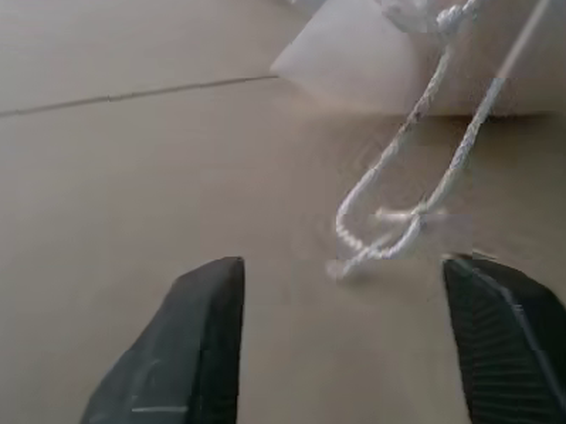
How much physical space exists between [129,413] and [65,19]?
240mm

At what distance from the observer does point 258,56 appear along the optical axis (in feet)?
0.877

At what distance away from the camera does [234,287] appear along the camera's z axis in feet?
0.295

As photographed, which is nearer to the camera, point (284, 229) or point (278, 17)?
point (284, 229)

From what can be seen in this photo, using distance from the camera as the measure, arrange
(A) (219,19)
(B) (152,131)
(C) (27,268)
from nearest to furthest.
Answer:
(C) (27,268)
(B) (152,131)
(A) (219,19)

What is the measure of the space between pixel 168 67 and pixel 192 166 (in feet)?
0.234

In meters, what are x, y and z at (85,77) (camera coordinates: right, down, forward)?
(-0.077, -0.052, 0.221)

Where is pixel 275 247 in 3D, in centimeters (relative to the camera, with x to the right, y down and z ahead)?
(-0.2, 1.1, 16.7)

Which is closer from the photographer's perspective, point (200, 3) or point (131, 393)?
point (131, 393)

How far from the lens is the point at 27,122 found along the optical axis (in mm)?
190

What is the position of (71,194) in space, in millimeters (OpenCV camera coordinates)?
(-63, -5, 168)

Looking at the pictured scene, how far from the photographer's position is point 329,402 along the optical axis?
0.409ft

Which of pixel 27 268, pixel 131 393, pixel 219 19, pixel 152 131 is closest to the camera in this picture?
pixel 131 393

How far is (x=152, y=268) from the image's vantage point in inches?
5.93

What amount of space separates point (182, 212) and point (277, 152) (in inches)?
1.97

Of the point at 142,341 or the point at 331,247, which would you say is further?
the point at 331,247

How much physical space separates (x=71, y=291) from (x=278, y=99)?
0.129 m

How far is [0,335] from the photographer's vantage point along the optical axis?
0.126 meters

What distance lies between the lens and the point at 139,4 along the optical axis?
0.288 metres

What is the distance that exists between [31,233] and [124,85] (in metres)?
0.090

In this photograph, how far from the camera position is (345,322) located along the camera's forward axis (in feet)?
0.487

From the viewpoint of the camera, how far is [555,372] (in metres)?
0.064

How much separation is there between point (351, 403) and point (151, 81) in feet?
0.516
